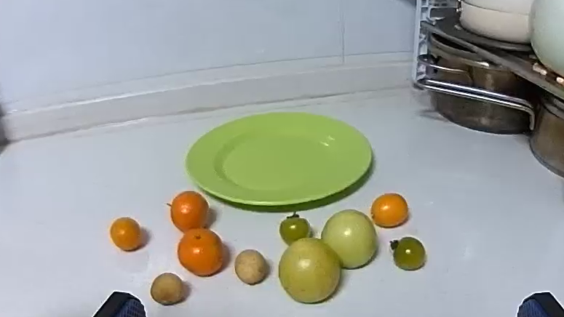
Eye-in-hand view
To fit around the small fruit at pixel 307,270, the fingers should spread 5.1 cm.
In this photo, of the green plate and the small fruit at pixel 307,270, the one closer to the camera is the small fruit.
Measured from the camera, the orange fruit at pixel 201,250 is 36.6 cm away.
